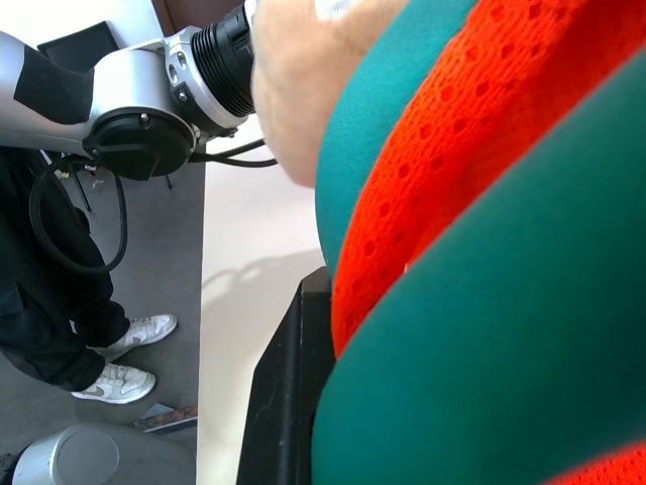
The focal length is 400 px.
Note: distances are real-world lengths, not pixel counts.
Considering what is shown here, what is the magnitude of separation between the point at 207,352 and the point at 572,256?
1.003ft

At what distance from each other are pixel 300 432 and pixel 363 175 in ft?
0.132

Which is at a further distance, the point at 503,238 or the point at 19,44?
the point at 19,44

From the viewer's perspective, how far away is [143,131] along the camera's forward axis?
0.237 meters

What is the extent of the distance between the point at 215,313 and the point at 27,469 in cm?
19.1

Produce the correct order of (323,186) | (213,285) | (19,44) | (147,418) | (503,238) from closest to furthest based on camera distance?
(503,238) < (323,186) < (19,44) < (213,285) < (147,418)

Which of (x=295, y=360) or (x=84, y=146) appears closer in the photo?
(x=295, y=360)

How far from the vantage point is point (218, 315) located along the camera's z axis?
33.9 cm

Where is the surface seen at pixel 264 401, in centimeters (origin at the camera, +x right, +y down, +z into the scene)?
(-0.9, 2.6, 6.4)

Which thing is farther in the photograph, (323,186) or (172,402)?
(172,402)

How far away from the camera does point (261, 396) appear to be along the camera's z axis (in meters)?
0.066

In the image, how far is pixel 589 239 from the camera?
0.044 meters

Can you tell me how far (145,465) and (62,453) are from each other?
0.277 feet

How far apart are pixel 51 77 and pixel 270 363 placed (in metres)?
0.256

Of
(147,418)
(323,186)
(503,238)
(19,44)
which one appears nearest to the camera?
(503,238)

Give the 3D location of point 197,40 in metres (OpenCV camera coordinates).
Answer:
(-0.071, -0.118, 0.232)

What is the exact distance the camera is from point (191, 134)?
0.253m

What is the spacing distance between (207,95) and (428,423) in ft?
0.749

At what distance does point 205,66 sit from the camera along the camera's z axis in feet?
0.756

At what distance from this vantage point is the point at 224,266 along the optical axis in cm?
38.3

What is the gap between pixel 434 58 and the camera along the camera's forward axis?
0.188ft

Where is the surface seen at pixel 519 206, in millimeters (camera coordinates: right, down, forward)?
(24, -4, 47)

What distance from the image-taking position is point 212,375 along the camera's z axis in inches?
11.80
